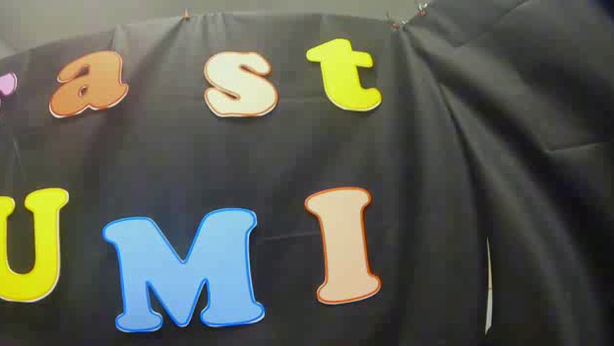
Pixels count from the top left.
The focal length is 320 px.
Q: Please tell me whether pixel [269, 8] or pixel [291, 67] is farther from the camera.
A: pixel [269, 8]
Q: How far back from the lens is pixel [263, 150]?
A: 69.8 centimetres
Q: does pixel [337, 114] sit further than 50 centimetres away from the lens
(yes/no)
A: yes
